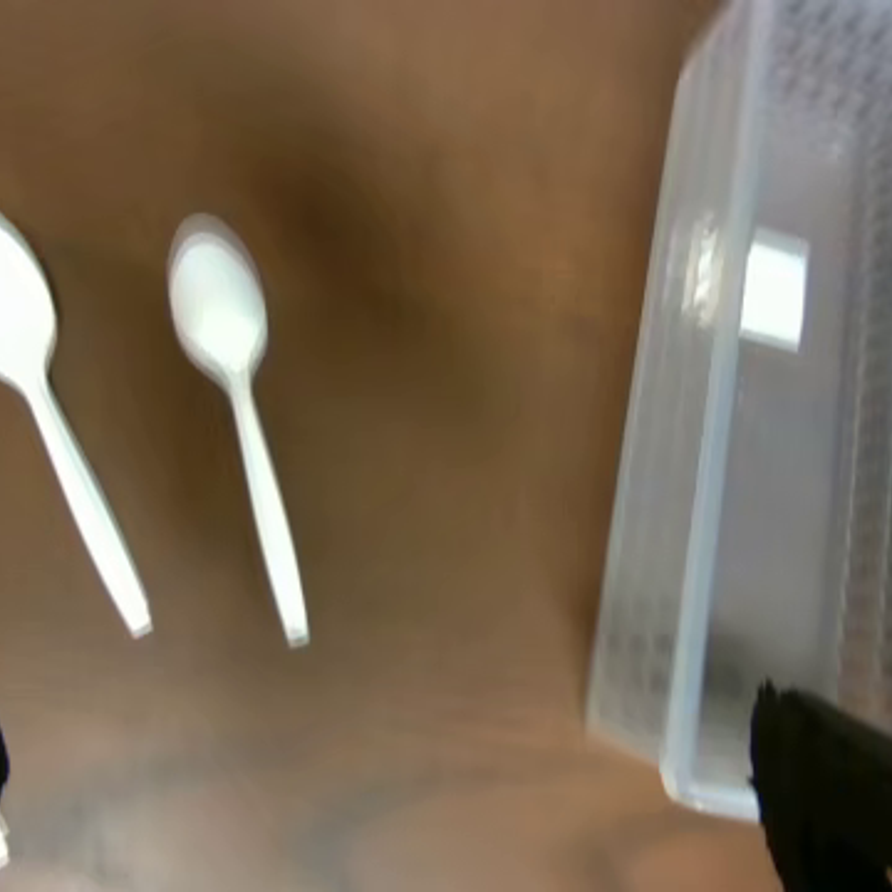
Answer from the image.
Q1. Which way is the white perforated basket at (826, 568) from the fingertips, left or right, and how far?
1: 20.3 cm left
2: 20.3 cm right
A1. 2

Q2. What forward advance puts the fingertips level with the white perforated basket?
1: 11.4 cm
2: 22.4 cm
3: 5.8 cm
4: 43.9 cm
A2. 2

